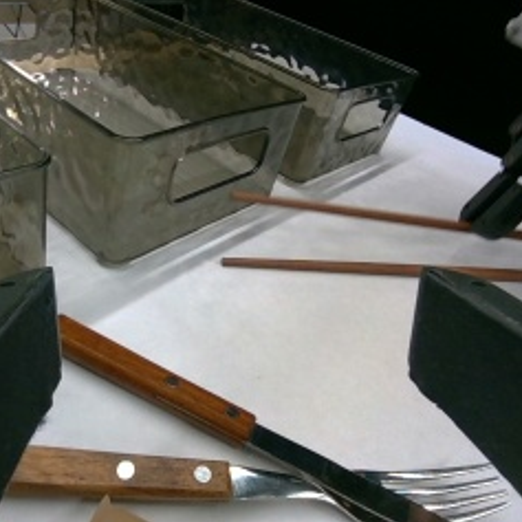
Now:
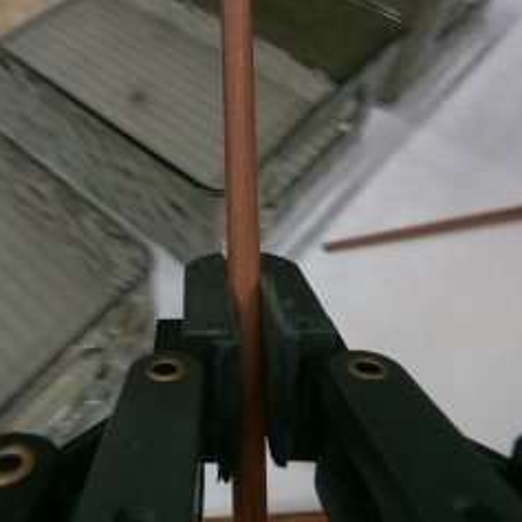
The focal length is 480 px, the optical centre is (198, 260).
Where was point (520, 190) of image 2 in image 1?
[399, 257]
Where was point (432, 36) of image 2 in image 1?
[334, 134]
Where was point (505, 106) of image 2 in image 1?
[391, 205]
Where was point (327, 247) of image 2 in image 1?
[224, 262]
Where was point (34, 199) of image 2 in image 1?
out of view
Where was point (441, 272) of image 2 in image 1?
[325, 298]
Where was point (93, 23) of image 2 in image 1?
[60, 89]
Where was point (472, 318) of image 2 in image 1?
[349, 335]
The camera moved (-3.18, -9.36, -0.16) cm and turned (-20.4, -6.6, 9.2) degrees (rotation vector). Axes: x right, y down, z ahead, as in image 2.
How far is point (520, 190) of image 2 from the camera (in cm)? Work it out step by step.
In image 1: (399, 257)
Lens distortion: small
Without the rotation = (399, 257) rotated by (20.4, 6.6, -9.2) degrees = (470, 29)
Shift in y = 29 − 190 = -161 px
Pixels from centre = 29 − 260 = -231 px
Depth = (focal length × move down − pixels from centre × move ahead) / shift = (480 × (-9.36) − (-231) × (-0.16)) / (-161) = (-4492.8 − 36.96) / (-161) = -4529.76 / (-161) = 28.1 cm
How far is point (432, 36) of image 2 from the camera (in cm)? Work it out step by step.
In image 1: (334, 134)
Lens distortion: small
Without the rotation = (334, 134) rotated by (20.4, 6.6, -9.2) degrees = (387, -121)
Shift in y = -121 − 36 = -157 px
Pixels from centre = -121 − 260 = -381 px
Depth = (focal length × move down − pixels from centre × move ahead) / shift = (480 × (-9.36) − (-381) × (-0.16)) / (-157) = (-4492.8 − 60.96) / (-157) = -4553.76 / (-157) = 29.0 cm
